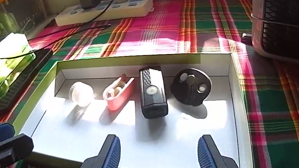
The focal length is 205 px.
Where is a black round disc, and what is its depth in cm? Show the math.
Pixel: (192, 87)
Opposite edges: (182, 103), (199, 70)
Apparent size = √((199 − 182)² + (103 − 70)²) = 37 px
Actual size ≈ 4.2 cm
Distance = focal length × actual size ÷ apparent size = 205 × 4.2 ÷ 37 = 23.3 cm
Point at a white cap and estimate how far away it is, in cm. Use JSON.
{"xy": [81, 93], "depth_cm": 23.4}
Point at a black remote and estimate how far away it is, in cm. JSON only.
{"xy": [152, 92], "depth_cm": 21.6}
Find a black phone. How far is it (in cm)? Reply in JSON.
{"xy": [20, 79], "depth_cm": 31.4}
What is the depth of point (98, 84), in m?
0.273
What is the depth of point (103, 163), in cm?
9.0
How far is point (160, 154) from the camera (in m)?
0.186
